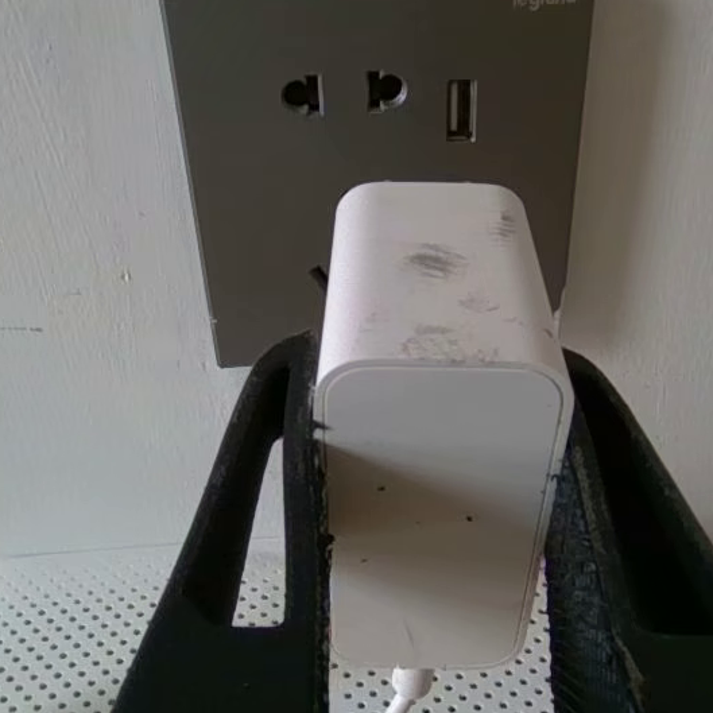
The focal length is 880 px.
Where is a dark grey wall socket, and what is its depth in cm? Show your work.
Pixel: (364, 77)
Edge pixels: (188, 175), (577, 151)
Size in pixels = sqrt((577 - 188)^2 + (175 - 151)^2) = 390 px
True size ≈ 8.1 cm
Distance from the camera = focal length * true size / size in pixels = 880 * 8.1 / 390 = 18.3 cm
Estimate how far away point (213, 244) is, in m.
0.191
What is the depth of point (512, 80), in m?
0.173
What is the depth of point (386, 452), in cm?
10.5
